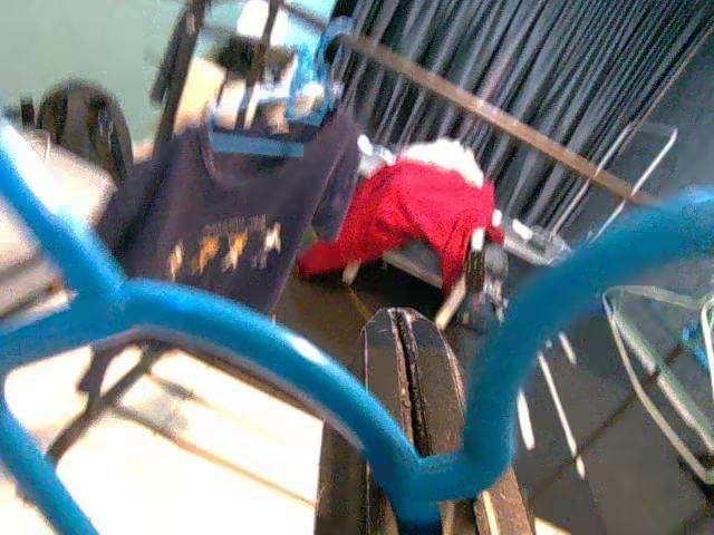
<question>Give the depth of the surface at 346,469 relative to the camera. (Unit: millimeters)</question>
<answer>67</answer>
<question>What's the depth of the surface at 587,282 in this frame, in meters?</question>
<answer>0.059</answer>
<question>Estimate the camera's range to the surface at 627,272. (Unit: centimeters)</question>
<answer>5.8</answer>
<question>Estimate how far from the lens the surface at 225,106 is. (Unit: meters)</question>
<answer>0.582</answer>
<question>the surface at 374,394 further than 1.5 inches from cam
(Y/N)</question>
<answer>Y.</answer>
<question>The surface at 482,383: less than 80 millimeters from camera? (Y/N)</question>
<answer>Y.</answer>
